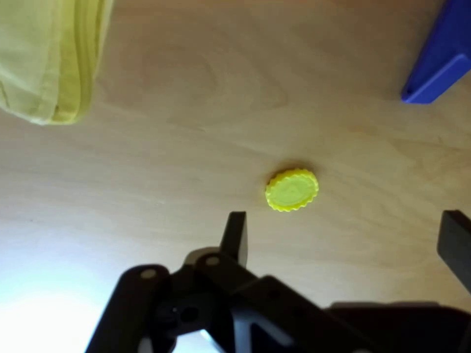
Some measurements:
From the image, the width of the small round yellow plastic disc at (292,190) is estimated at 0.03 metres.
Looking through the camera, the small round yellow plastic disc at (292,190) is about 0.21 metres away.
